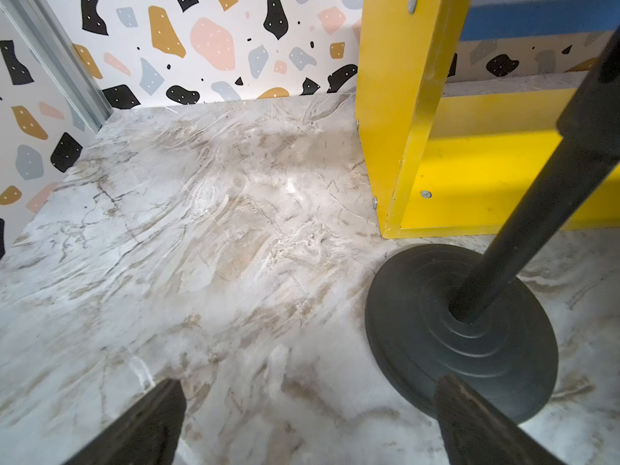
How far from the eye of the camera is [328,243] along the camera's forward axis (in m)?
0.220

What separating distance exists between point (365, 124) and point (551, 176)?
0.684 ft

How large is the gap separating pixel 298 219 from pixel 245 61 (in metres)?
0.275

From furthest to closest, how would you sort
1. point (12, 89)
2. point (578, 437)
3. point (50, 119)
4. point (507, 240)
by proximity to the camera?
1. point (50, 119)
2. point (12, 89)
3. point (578, 437)
4. point (507, 240)

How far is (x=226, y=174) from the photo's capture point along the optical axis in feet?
0.939

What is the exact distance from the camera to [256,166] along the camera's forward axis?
29.2cm

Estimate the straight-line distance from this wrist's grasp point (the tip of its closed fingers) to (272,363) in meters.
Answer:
0.078

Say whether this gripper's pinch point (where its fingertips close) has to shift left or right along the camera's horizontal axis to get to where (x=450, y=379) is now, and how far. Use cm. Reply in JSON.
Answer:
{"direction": "right", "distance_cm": 4.7}

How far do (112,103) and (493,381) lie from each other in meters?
0.557

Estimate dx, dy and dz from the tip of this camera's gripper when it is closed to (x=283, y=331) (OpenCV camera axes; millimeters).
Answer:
(-18, 10, 82)

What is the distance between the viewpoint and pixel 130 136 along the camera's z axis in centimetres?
34.6

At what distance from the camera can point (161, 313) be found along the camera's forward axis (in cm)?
19.0

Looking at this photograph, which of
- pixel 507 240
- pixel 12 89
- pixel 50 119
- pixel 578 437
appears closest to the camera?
pixel 507 240

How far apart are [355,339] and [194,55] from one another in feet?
1.351

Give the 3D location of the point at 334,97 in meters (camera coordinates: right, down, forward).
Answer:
(0.034, -0.176, 0.373)

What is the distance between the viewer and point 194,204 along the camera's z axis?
0.854 ft

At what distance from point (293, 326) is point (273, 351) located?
0.020 metres

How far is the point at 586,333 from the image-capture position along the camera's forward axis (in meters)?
0.166

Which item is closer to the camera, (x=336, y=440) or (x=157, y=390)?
(x=157, y=390)

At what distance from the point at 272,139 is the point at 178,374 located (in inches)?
9.90

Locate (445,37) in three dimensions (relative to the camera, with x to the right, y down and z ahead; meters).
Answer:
(0.060, -0.080, 0.118)

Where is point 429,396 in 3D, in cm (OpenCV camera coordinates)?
(6.2, 7.9, 13.1)

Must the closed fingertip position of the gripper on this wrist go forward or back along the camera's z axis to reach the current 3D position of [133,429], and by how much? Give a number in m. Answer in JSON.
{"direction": "back", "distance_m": 0.025}

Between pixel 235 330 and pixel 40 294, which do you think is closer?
pixel 235 330

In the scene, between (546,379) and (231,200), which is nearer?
(546,379)

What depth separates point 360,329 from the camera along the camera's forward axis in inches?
6.80

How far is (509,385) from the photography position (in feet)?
0.437
